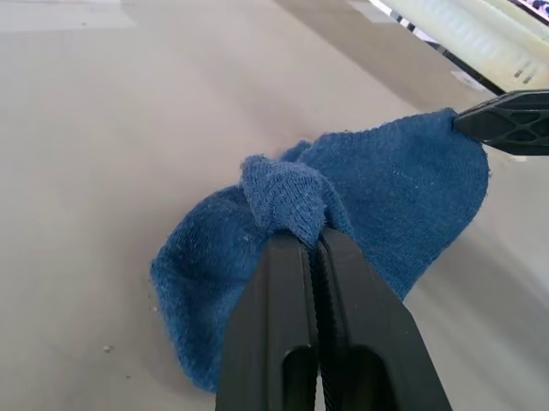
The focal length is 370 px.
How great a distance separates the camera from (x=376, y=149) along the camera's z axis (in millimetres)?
172

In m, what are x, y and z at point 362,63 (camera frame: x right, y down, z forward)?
(0.089, -0.145, 0.378)

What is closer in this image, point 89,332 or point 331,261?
point 331,261

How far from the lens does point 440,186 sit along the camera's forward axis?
16.9cm

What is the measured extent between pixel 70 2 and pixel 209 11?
0.362 feet

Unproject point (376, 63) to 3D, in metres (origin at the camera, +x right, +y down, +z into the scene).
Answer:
(0.109, -0.152, 0.398)

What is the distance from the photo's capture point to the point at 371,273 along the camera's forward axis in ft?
0.242

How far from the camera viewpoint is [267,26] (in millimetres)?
333

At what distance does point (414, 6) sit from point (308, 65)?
0.390ft

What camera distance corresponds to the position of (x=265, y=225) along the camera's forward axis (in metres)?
0.092

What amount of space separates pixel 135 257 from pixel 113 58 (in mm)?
131

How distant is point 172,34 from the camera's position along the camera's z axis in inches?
9.72

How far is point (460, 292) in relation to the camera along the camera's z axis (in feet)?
0.640

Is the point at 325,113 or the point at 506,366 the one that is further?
the point at 325,113

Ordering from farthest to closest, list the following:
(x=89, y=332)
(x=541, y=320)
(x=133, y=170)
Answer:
(x=541, y=320), (x=133, y=170), (x=89, y=332)

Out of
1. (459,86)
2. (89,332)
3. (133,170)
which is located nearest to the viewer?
(89,332)

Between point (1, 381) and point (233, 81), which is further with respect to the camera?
point (233, 81)

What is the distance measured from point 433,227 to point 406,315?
10.9 centimetres

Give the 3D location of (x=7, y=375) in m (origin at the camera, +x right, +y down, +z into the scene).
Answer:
(-0.068, 0.043, 0.092)

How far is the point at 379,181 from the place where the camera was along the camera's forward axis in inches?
6.49

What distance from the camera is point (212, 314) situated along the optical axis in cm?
11.5

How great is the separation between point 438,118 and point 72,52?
0.614 ft

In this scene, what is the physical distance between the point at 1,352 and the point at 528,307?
255mm
